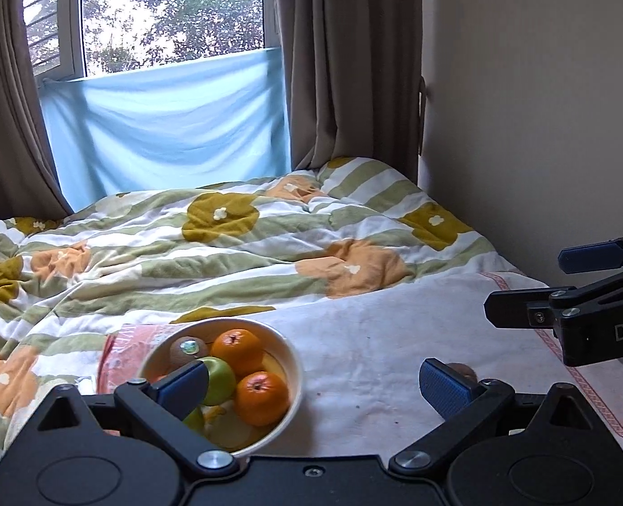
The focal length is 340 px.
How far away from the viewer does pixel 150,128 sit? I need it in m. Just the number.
1.360
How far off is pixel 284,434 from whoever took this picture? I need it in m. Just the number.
0.319
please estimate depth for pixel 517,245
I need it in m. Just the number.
1.043
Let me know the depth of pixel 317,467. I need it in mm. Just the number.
58
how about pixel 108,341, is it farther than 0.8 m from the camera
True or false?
false
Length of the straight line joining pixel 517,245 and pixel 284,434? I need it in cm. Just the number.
108.1
